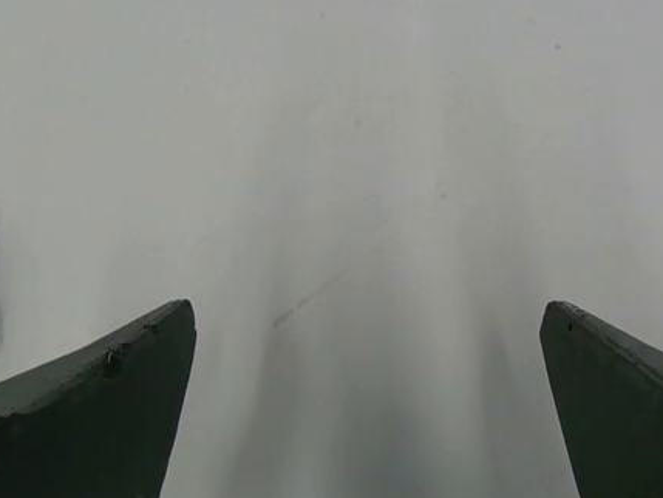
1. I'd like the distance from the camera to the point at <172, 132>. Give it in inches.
9.9 in
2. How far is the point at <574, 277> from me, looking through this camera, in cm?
20.3 cm
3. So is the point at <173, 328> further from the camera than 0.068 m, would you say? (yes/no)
Yes
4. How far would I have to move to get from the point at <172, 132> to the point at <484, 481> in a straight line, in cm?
17.7 cm
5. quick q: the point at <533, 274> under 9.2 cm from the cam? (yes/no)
No
